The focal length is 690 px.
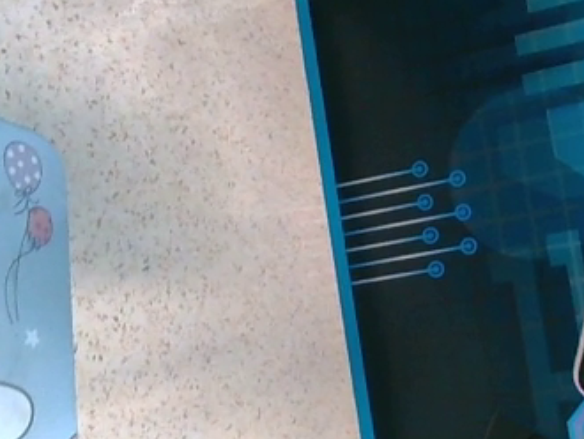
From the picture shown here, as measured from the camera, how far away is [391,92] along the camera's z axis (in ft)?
2.519

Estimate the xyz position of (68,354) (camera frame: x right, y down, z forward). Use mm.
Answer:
(-73, 45, 241)

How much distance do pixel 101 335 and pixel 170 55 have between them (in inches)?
8.25

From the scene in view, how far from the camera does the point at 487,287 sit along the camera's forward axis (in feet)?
2.313

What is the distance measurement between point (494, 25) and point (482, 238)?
229mm

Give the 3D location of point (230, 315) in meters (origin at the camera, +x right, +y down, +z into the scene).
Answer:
(-0.041, 0.068, 0.496)

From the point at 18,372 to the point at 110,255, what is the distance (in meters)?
0.174

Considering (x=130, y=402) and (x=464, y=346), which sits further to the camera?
(x=464, y=346)

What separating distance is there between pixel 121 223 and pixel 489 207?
43.1cm

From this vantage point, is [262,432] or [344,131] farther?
[344,131]

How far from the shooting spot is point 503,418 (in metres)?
0.210

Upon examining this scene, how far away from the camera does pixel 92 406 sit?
35.6 centimetres

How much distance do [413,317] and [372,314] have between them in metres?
0.046

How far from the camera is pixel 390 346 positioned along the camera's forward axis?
0.741 meters

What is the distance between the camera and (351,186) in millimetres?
777

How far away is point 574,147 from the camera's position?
0.681 m

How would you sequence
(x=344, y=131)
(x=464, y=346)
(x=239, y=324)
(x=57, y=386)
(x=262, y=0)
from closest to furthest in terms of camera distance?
1. (x=57, y=386)
2. (x=239, y=324)
3. (x=262, y=0)
4. (x=464, y=346)
5. (x=344, y=131)

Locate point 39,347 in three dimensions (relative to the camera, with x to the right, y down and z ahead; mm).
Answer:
(-79, 41, 231)

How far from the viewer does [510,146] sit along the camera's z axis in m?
0.708

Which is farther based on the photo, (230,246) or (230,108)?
(230,108)

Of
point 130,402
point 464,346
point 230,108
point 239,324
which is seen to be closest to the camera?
point 130,402

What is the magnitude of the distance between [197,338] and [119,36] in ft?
0.630

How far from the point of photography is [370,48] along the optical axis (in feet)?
2.566
